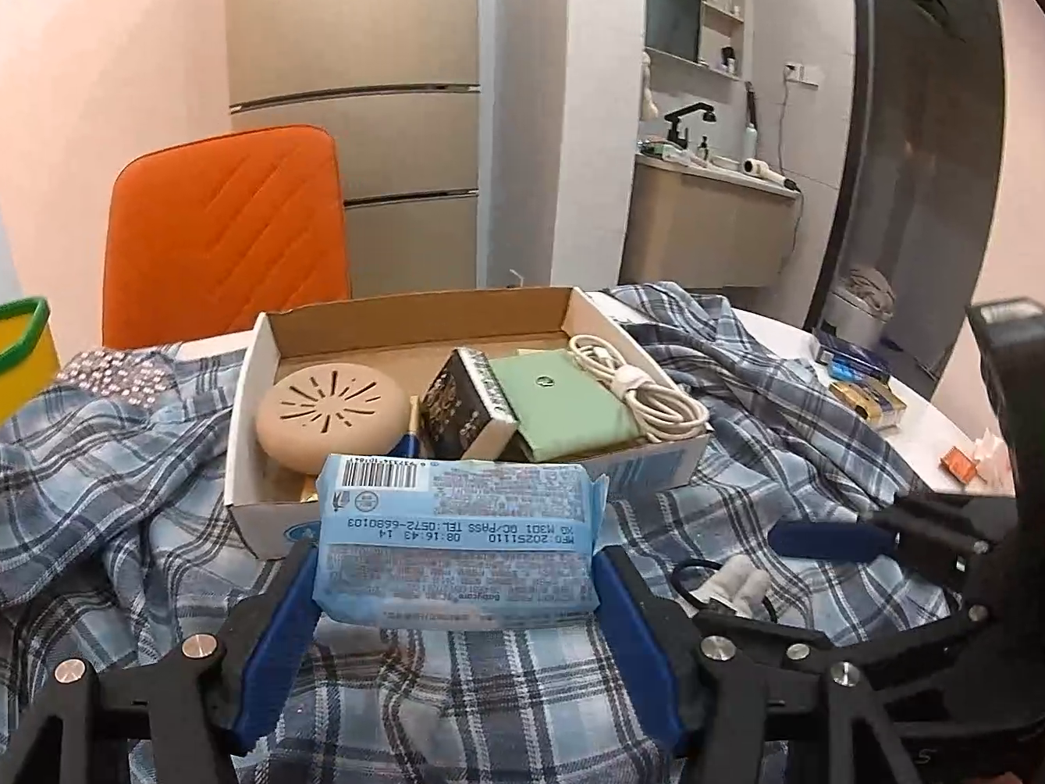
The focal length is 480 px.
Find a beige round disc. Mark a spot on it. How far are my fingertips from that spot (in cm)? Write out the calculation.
Where the fingertips would meet: at (452, 551), depth ≈ 13.1 cm
Beige round disc: at (323, 410), depth ≈ 23.8 cm
Ahead = object depth − fingertip depth = 23.8 − 13.1 = 10.7 cm
Right of the fingertips ≈ -6.6 cm
Down from the fingertips ≈ -4.3 cm
Straight-line distance = √(ahead² + right² + down²) = √(10.7² + (-6.6)² + (-4.3)²) = 13.3 cm
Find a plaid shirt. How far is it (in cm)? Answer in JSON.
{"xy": [436, 773], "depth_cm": 12.7}
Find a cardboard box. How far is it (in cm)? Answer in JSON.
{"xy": [406, 336], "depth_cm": 35.1}
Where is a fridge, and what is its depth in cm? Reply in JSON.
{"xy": [392, 65], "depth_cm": 75.6}
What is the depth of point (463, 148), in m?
0.92
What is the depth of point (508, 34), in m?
1.08
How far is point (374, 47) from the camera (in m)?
0.72
